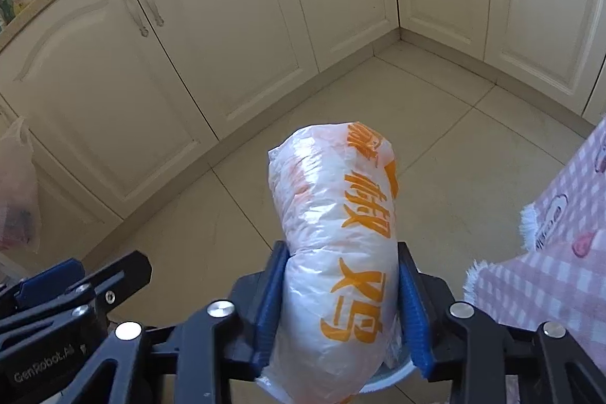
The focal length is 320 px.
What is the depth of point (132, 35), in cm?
62.1
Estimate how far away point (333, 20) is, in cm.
102.4
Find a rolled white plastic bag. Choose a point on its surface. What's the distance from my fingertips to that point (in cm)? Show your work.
Where the fingertips would meet: at (340, 258), depth ≈ 12.9 cm
Rolled white plastic bag: at (339, 263), depth ≈ 9.3 cm
Forward = object depth - fingertip depth = 9.3 - 12.9 = -3.6 cm
Right of the fingertips ≈ -0.1 cm
Down from the fingertips ≈ -0.9 cm
Total distance = sqrt(forward^2 + right^2 + down^2) = sqrt((-3.6)^2 + (-0.1)^2 + (-0.9)^2) = 3.7 cm
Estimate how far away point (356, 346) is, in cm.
8.5
